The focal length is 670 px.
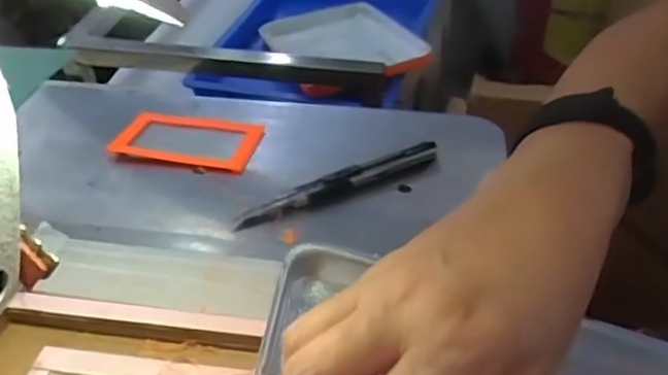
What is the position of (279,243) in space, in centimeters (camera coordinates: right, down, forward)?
(-3.3, 3.4, 41.2)

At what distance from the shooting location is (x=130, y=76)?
81.4 centimetres

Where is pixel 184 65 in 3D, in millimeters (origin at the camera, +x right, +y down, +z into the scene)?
(-183, -149, 821)

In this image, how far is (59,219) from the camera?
43.2 cm

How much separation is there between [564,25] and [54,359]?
1442 millimetres

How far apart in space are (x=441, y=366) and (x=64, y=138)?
390mm

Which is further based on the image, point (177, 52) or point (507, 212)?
point (177, 52)

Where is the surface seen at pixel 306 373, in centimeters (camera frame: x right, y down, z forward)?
(-0.9, 6.2, 22.3)

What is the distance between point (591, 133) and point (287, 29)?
794 mm

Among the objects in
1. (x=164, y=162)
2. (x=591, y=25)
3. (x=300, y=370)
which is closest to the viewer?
(x=300, y=370)

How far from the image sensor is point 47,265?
0.757ft

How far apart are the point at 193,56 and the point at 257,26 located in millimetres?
274

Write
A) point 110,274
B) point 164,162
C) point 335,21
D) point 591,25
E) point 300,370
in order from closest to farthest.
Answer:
point 300,370, point 110,274, point 164,162, point 335,21, point 591,25

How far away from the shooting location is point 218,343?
34.5 centimetres

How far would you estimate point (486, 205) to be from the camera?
0.877 feet

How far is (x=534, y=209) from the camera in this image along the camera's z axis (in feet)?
0.84

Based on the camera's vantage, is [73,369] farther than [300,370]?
Yes

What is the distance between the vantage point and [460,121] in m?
0.53

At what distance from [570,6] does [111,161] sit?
134.8 centimetres

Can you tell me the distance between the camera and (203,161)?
489 mm

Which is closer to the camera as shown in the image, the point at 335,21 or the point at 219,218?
the point at 219,218

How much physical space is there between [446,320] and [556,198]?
71mm

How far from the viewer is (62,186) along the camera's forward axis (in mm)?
461
